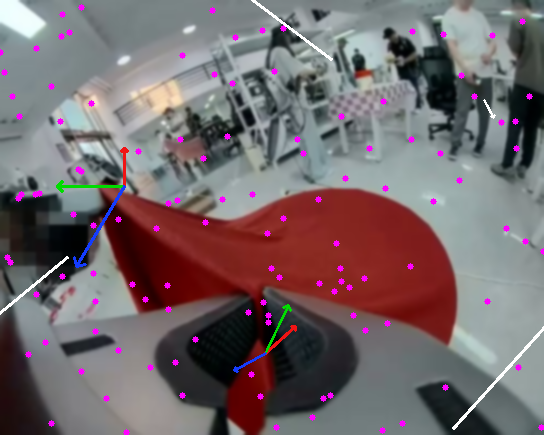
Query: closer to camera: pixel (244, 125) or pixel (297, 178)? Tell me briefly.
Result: Pixel (297, 178) is nearer.
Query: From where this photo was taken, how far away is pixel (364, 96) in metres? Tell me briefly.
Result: It's about 1.21m away.
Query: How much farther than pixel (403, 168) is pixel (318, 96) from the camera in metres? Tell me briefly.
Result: by 1.51m
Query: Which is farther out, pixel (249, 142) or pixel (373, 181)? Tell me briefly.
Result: Pixel (249, 142) is further away.
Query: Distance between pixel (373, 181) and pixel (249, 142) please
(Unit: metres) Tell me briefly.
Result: Best guess: 1.88m.
